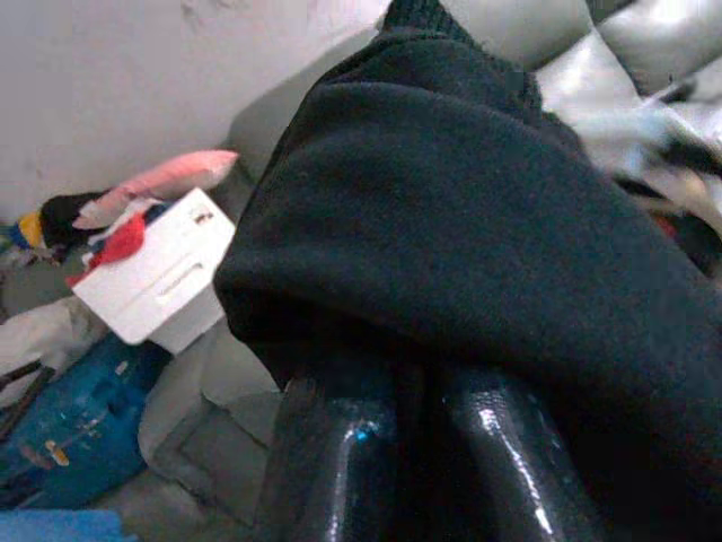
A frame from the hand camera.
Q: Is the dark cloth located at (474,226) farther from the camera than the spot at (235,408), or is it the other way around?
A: the spot at (235,408)
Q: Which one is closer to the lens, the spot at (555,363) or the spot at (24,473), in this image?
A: the spot at (555,363)
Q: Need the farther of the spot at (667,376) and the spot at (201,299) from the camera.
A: the spot at (201,299)
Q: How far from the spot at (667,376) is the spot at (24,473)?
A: 1.217m
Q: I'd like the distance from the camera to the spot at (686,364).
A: 0.063m
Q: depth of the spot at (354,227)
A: 0.068m
